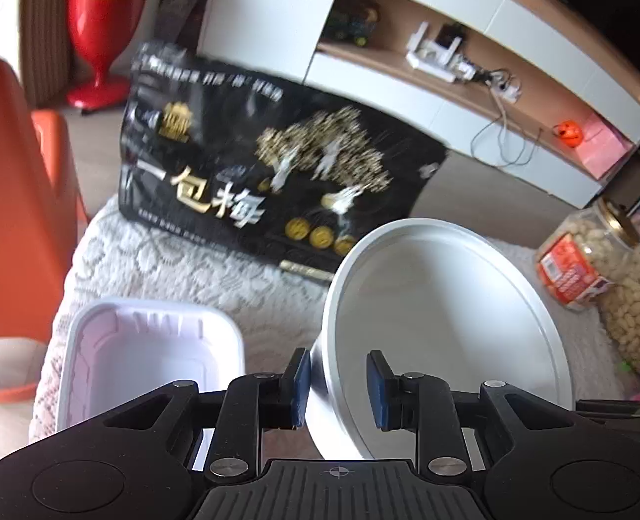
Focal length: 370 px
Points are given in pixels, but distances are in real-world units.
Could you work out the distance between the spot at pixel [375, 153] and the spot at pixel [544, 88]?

196.3cm

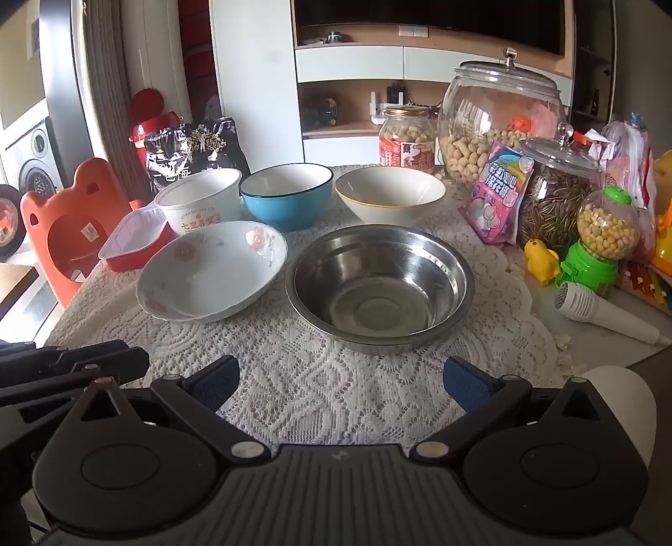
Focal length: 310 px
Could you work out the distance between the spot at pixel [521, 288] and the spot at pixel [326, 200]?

29.0cm

